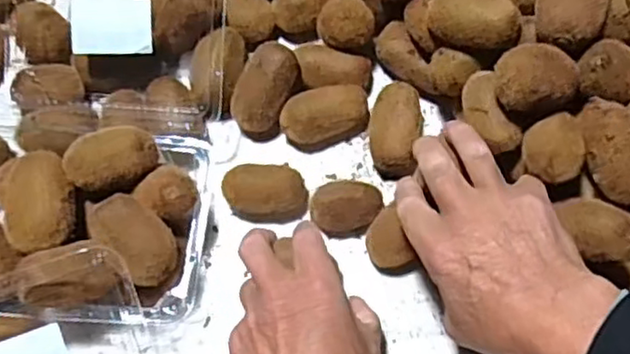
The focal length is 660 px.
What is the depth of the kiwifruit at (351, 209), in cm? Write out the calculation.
Edges: (309, 206), (383, 206)
Physical size ≈ 5.7 cm
Size in pixels = 383 - 309 = 74 px
Distance from the camera = focal length × physical size / size in pixels = 660 × 5.7 / 74 = 50.8 cm
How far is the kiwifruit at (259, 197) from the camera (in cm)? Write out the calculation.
Edges: (222, 193), (308, 193)
Physical size ≈ 6.6 cm
Size in pixels = 308 - 222 = 86 px
Distance from the camera = focal length × physical size / size in pixels = 660 × 6.6 / 86 = 50.7 cm
